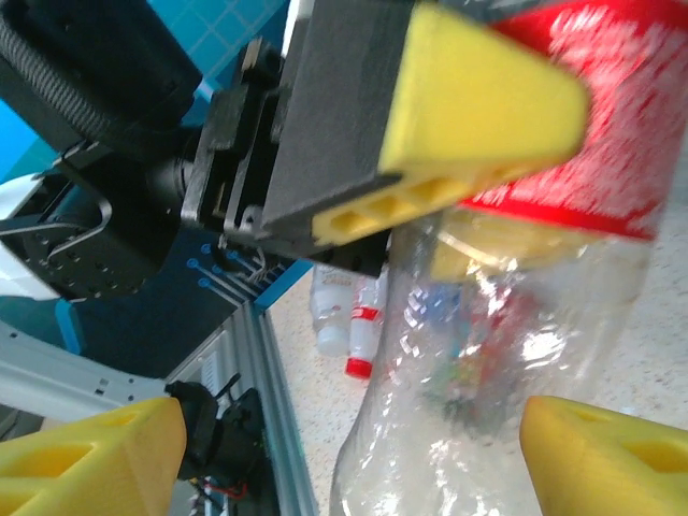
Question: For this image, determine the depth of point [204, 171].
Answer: About 121 mm from the camera.

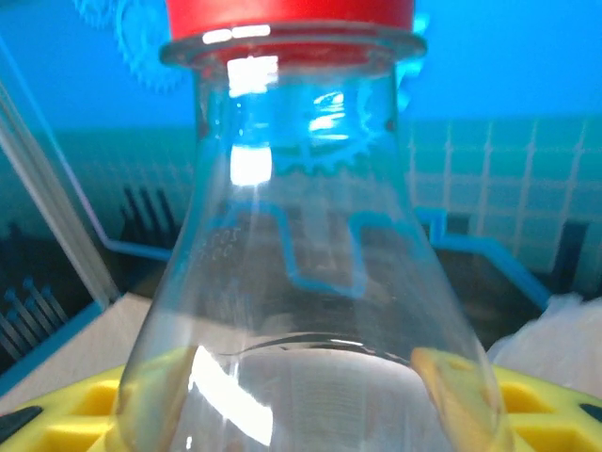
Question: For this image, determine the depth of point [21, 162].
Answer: About 717 mm from the camera.

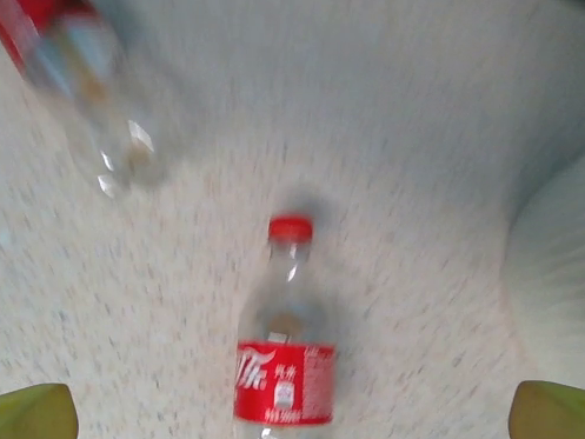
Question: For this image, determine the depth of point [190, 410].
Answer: About 307 mm from the camera.

